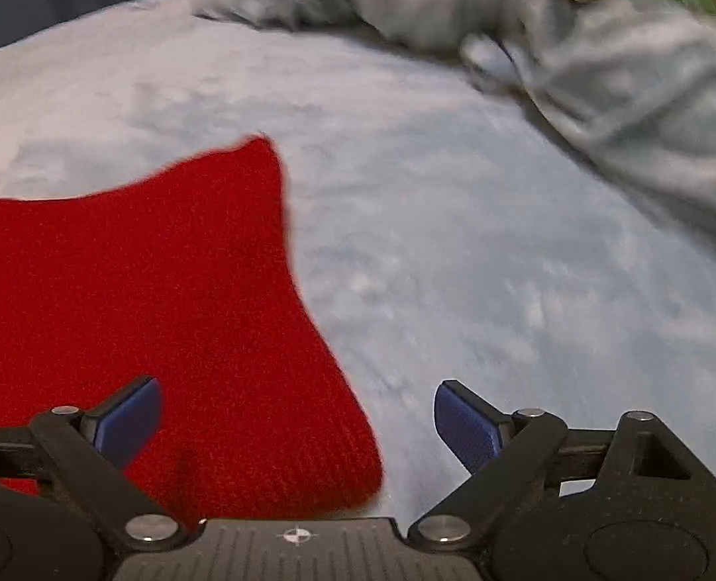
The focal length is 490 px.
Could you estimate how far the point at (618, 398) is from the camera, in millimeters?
245 mm
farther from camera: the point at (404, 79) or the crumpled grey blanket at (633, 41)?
The point at (404, 79)
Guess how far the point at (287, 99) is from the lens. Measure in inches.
20.3 in
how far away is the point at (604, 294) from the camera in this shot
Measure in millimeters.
297 mm
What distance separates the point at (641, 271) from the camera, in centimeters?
30.8 cm
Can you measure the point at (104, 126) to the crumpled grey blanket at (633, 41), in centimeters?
56.4 cm
